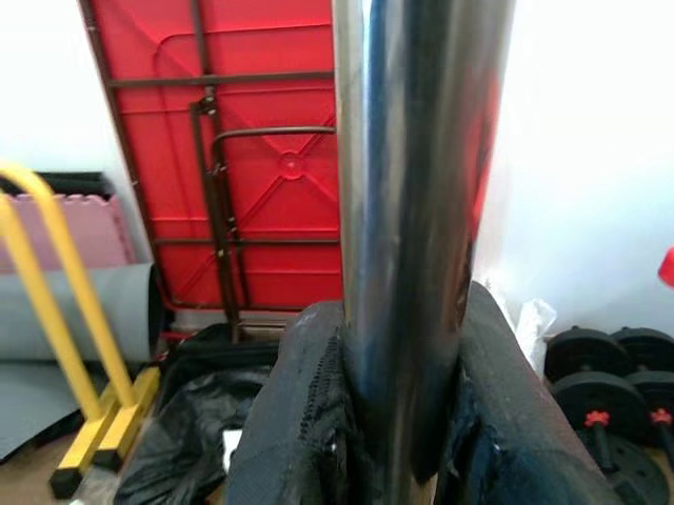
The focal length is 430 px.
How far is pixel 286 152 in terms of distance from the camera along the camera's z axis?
1.06 m

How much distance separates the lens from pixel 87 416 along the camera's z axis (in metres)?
1.12

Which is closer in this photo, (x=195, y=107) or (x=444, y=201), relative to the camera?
(x=444, y=201)

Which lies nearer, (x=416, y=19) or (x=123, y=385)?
(x=416, y=19)

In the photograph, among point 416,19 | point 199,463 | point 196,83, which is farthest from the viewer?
point 196,83

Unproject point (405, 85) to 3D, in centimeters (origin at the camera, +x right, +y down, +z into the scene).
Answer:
(1.2, -2.9, 7.6)

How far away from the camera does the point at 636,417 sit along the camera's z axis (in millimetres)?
979

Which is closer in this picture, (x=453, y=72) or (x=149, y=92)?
(x=453, y=72)

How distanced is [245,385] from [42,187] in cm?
60.6

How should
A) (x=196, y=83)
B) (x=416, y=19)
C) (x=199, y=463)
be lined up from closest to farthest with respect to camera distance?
(x=416, y=19) → (x=199, y=463) → (x=196, y=83)

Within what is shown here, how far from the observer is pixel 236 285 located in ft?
4.04

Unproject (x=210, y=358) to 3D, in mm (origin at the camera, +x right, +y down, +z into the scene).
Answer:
(-290, 248, 964)

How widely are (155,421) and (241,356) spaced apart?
211mm

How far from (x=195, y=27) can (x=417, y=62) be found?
1048 mm

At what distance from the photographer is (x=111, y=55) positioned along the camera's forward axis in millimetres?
1007

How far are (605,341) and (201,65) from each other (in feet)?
3.93

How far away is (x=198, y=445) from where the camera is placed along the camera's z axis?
2.889 feet

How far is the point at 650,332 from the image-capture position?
1.10 m

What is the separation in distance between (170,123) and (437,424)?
3.736 feet

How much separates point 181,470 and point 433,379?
908mm

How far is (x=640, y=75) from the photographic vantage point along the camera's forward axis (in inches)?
38.02

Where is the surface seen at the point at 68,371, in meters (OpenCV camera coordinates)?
(-0.668, 0.306, 1.055)

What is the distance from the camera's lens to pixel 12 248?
903 millimetres
